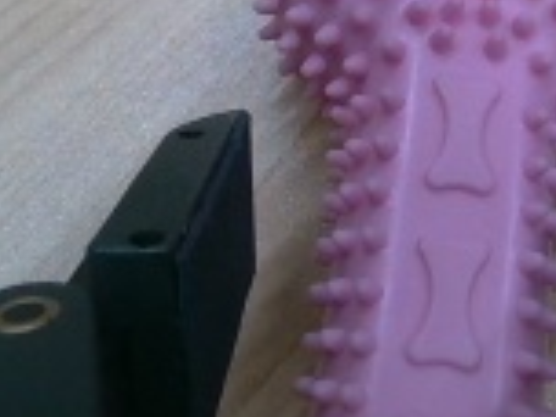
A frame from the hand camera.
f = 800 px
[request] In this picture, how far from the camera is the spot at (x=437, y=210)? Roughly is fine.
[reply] 0.09m.
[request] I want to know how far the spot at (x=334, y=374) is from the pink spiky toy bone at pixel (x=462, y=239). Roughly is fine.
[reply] 0.02m.
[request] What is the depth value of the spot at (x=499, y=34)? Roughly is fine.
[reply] 0.10m.
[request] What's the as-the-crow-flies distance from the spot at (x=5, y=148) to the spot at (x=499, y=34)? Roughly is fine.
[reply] 0.08m.
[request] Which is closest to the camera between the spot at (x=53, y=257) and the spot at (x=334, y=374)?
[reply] The spot at (x=334, y=374).
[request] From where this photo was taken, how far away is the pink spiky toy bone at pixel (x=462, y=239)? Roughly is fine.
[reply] 0.08m.
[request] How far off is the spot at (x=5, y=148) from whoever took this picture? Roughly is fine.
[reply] 0.13m.
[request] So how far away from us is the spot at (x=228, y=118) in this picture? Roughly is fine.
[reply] 0.10m.
